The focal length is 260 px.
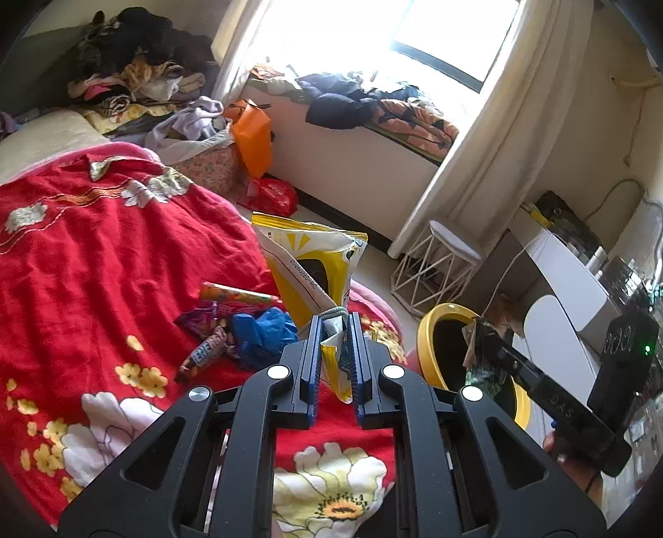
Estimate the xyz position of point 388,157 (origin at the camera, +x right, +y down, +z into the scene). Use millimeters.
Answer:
(317, -595, 1310)

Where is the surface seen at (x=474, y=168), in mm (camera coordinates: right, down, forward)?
(717, -480, 1070)

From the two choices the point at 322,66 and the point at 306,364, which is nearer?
the point at 306,364

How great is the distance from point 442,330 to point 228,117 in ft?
4.863

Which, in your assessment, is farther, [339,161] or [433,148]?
[339,161]

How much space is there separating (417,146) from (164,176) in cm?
123.0

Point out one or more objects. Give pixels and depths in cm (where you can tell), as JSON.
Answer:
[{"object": "red blanket", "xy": [103, 257]}, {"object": "yellow chip bag", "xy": [309, 265], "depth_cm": 13.4}]

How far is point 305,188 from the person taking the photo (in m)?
1.579

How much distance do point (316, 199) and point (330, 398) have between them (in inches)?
58.18

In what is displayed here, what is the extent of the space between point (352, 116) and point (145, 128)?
46.85 inches

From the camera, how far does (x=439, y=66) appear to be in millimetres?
1426

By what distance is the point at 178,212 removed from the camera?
12.85 inches

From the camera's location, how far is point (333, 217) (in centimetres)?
160.8

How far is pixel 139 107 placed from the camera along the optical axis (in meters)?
0.928

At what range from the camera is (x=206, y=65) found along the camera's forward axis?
1.143 m

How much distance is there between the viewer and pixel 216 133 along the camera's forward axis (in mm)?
1127

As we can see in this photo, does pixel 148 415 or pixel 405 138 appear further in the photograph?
pixel 405 138

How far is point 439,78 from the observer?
148.1 centimetres
